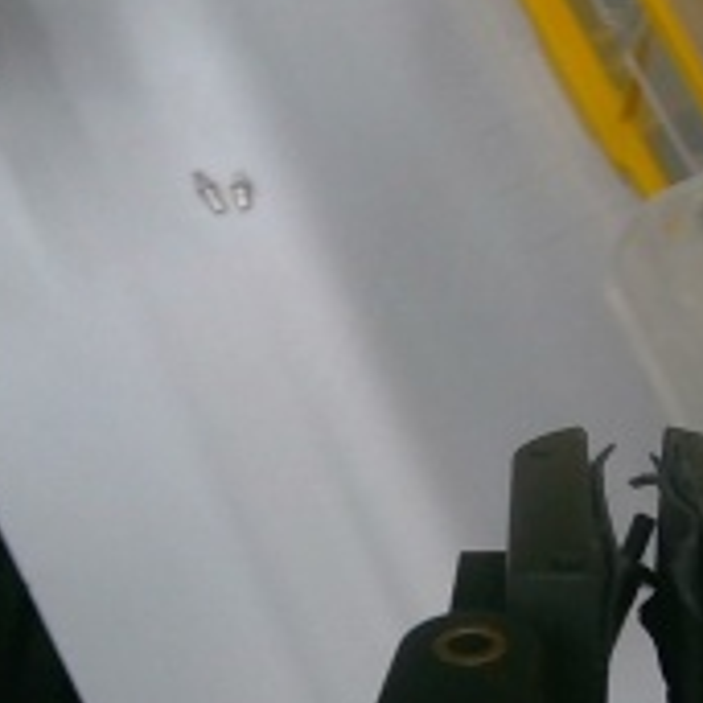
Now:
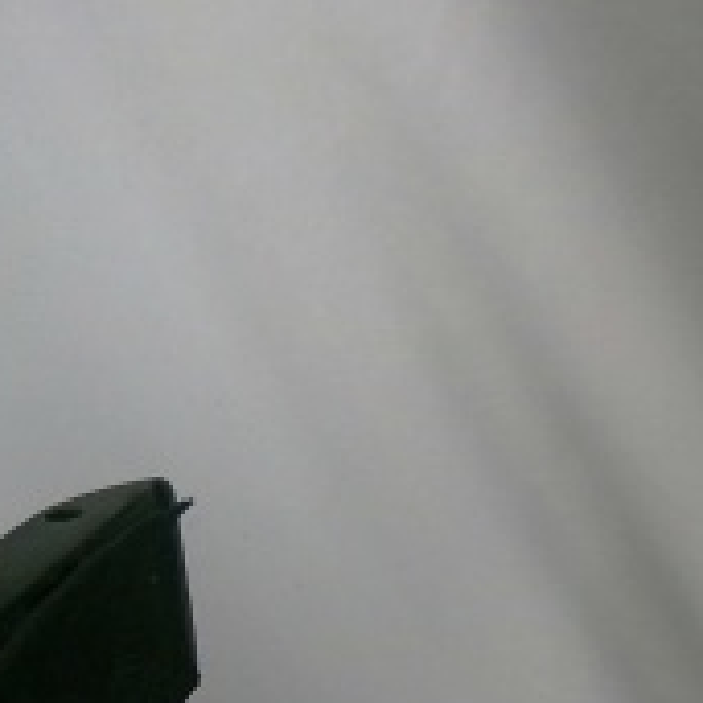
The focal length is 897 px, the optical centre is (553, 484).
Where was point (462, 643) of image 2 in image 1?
[310, 660]
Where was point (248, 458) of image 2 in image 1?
[210, 557]
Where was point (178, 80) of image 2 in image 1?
[195, 365]
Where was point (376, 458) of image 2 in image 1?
[275, 563]
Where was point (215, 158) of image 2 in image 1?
[210, 405]
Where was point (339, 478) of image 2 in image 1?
[255, 571]
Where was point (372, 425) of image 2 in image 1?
[275, 546]
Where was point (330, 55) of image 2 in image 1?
[273, 360]
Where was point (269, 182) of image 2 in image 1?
[235, 420]
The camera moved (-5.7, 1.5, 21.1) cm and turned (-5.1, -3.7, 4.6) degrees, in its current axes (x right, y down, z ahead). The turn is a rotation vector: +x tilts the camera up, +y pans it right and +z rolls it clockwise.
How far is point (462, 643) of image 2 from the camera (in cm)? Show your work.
In image 1: (310, 660)
Lens distortion: small
With the camera's turn undone = (310, 660) rotated by (5.1, 3.7, -4.6) degrees = (385, 592)
Shift in x = 385 - 462 = -77 px
Pixels from centre = 385 - 553 = -168 px
Depth = (focal length × move right - pixels from centre × move ahead) / shift = (897 × (-5.7) - (-168) × 21.1) / (-77) = (-5112.9 - (-3544.8)) / (-77) = -1568.1 / (-77) = 20.4 cm
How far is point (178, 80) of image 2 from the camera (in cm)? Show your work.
In image 1: (195, 365)
Lens distortion: small
With the camera's turn undone = (195, 365) rotated by (5.1, 3.7, -4.6) degrees = (245, 313)
Shift in y = 313 - 80 = 233 px
Pixels from centre = 313 - 484 = -171 px
Depth = (focal length × move down - pixels from centre × move ahead) / shift = (897 × 1.5 - (-171) × 21.1) / 233 = (1345.5 - (-3608.1)) / 233 = 4953.6 / 233 = 21.3 cm
